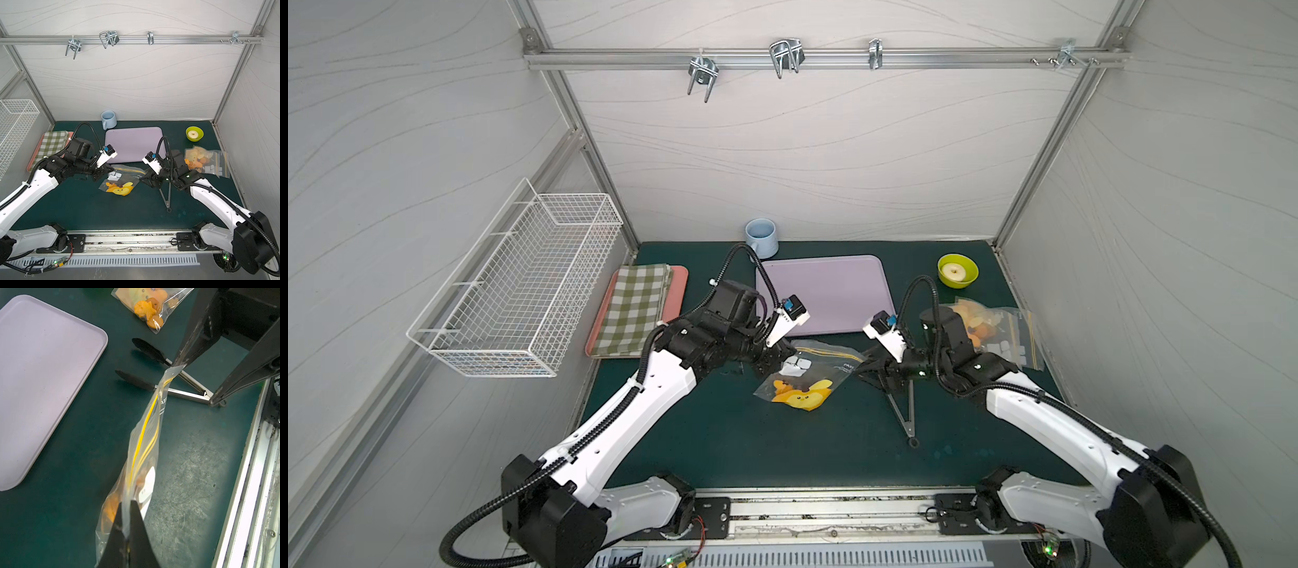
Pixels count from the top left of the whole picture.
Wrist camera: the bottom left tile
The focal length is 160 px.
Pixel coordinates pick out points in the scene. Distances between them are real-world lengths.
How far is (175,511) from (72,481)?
19.4 cm

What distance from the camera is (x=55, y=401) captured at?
12.30 inches

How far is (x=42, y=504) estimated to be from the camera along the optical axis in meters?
0.263

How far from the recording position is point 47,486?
0.889 ft

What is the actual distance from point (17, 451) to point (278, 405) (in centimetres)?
55.7

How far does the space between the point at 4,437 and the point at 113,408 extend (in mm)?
215

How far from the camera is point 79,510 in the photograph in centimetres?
26.9

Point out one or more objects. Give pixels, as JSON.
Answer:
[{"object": "yellow zip strip", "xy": [144, 431]}]

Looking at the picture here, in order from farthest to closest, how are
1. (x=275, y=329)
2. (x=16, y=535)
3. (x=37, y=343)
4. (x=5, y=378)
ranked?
(x=37, y=343) → (x=5, y=378) → (x=16, y=535) → (x=275, y=329)

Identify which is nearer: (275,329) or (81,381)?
(275,329)

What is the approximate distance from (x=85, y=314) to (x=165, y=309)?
0.212 metres

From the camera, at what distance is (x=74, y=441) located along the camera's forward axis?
29.9 centimetres

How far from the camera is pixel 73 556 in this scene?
0.251 m

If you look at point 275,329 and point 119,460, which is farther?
point 119,460

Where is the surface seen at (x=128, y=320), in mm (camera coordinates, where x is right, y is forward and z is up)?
(-32, 405, 267)

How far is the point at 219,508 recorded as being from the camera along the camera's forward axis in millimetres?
310

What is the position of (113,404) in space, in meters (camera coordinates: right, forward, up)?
(-0.058, 0.332, 0.049)

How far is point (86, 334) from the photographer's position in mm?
370
